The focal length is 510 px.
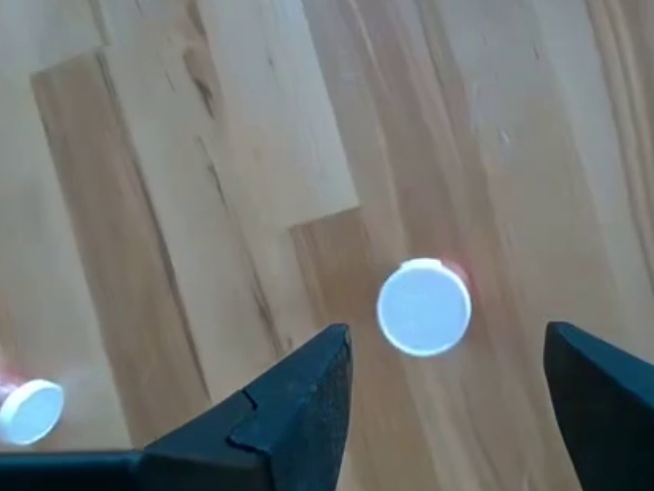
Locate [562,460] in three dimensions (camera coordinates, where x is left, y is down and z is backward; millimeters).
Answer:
(-91, 83, -185)

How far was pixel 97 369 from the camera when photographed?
0.25m

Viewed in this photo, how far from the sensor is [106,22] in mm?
243

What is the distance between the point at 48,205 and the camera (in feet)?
0.83

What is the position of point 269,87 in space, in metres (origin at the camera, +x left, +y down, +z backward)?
(0.022, -0.065, -0.219)

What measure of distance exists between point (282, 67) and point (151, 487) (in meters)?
0.20

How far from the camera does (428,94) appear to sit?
0.651 feet

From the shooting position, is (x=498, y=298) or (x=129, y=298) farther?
(x=129, y=298)

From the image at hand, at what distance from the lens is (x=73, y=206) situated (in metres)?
0.25

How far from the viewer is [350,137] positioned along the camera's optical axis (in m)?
0.21

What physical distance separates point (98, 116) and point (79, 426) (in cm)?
14.0

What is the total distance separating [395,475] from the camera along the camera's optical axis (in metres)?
0.21

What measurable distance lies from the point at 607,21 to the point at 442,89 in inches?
2.58

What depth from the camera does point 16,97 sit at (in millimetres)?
258

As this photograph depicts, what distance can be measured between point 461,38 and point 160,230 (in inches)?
5.87

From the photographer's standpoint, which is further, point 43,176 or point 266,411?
point 43,176

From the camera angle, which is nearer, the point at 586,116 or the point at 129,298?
the point at 586,116

